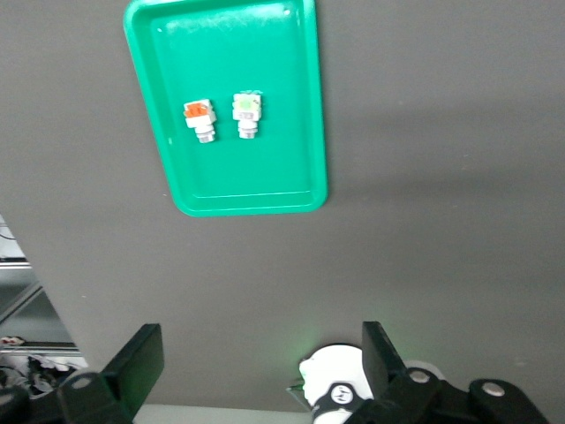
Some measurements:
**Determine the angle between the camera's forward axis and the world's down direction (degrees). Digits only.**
29

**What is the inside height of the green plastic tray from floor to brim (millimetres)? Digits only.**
29

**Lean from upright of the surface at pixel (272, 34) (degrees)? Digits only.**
89

